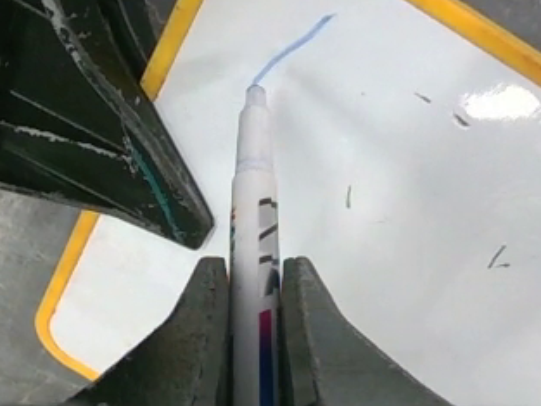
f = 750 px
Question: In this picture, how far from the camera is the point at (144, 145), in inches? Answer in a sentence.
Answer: In this image, the depth of the point at (144, 145) is roughly 8.1 inches.

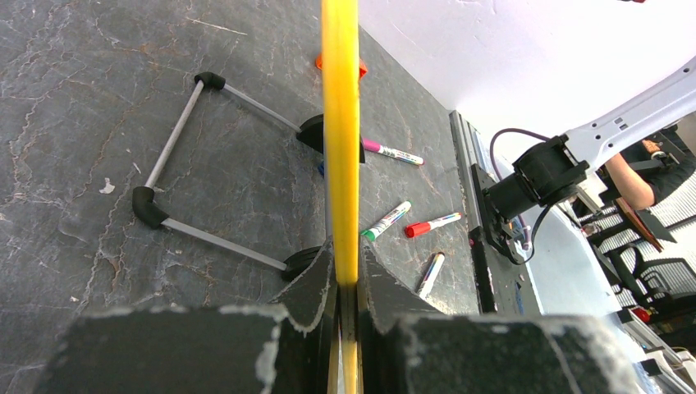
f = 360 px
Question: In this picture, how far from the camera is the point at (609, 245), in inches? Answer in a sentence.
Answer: In this image, the depth of the point at (609, 245) is roughly 144.8 inches.

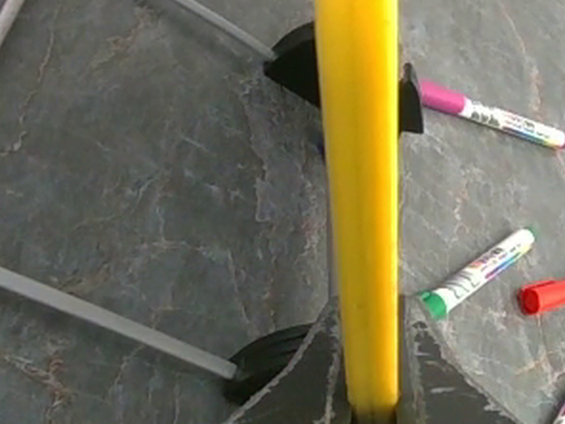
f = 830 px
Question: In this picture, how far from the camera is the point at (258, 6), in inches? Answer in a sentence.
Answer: In this image, the depth of the point at (258, 6) is roughly 14.6 inches.

